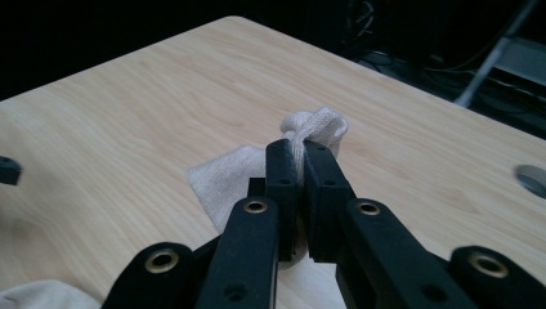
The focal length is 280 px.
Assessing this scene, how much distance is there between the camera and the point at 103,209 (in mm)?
253

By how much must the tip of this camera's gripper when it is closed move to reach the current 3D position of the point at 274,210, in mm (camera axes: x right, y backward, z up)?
(-8, 42, -8)

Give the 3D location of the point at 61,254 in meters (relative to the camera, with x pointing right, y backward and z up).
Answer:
(-0.170, -0.223, -0.081)

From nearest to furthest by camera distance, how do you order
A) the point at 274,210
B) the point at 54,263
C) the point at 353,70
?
the point at 274,210 → the point at 54,263 → the point at 353,70

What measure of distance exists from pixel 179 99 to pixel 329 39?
1.251 metres

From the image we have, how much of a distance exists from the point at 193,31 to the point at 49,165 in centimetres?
33.4

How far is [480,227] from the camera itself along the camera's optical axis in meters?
0.260

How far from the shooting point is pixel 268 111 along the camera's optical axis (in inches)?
14.18

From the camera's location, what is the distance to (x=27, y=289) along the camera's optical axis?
189mm

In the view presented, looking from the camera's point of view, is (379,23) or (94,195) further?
(379,23)

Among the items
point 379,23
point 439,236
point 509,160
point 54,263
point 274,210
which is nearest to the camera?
point 274,210

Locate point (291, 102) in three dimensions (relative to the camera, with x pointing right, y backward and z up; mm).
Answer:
(26, -376, 69)

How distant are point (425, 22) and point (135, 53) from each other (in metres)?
1.378

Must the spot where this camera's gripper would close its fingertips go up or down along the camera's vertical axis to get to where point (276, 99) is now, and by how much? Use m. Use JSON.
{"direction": "up", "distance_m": 0.080}

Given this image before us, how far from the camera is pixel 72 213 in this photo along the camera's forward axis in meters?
0.249

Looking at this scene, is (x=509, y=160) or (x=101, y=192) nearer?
(x=101, y=192)

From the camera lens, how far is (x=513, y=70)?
4.097 ft

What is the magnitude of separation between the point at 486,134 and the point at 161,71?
44.9cm

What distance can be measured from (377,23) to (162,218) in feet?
5.881

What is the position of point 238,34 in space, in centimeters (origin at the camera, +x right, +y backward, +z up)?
(-6.1, -50.7, 21.8)

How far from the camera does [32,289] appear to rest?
0.190m

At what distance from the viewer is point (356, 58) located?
1738mm

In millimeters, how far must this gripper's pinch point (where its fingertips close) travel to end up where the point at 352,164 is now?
208

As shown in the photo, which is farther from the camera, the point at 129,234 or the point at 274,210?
the point at 129,234

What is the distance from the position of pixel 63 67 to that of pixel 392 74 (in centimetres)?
160.8

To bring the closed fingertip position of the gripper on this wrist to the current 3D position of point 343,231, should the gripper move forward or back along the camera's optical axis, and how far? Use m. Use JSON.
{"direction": "back", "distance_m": 0.040}

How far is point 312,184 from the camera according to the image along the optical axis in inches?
3.28
